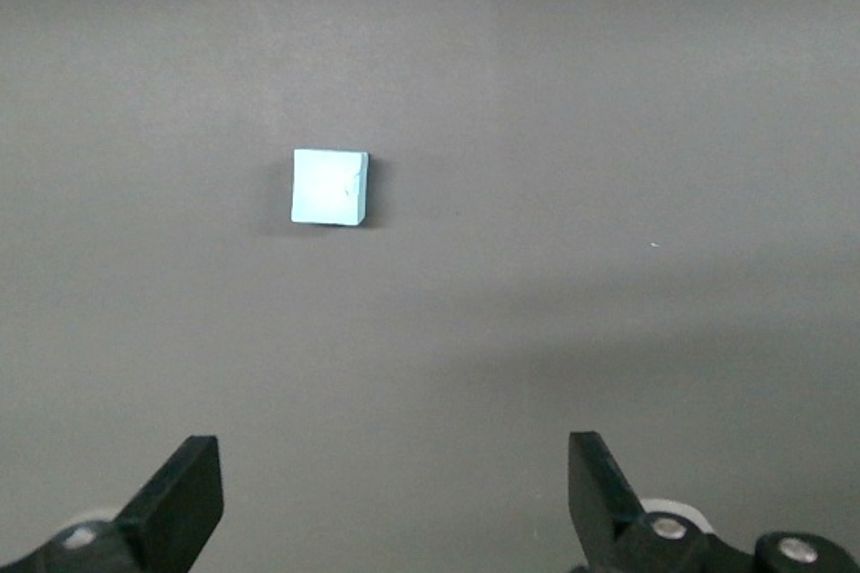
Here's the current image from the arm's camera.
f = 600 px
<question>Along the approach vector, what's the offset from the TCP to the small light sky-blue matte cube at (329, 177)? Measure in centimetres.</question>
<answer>About 35.9 centimetres.</answer>
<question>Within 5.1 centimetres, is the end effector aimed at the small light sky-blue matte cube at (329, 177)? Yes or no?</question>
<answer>No.</answer>
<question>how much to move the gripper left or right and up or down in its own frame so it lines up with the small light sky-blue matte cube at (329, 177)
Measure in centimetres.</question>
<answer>Left by 8.1 centimetres / up by 9.0 centimetres.</answer>
